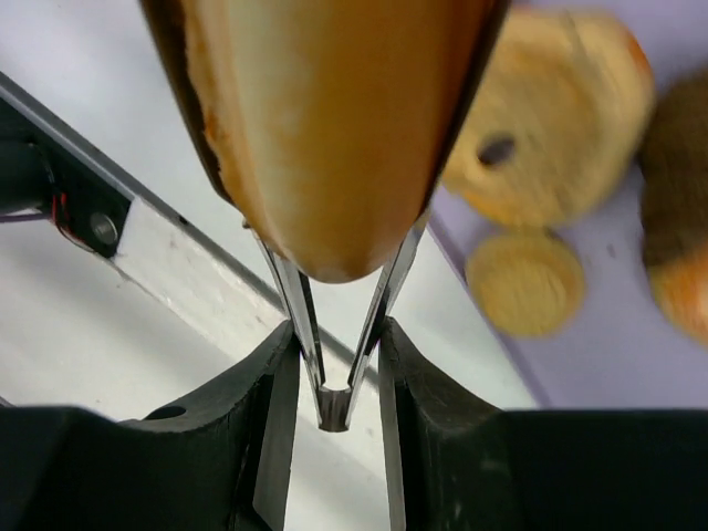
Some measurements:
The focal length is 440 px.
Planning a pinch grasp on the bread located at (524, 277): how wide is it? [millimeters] 63 millimeters.
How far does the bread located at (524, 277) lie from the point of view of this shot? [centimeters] 24 centimeters.
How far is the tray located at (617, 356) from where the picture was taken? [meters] 0.27 meters.
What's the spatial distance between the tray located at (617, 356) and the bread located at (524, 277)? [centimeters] 9 centimeters.
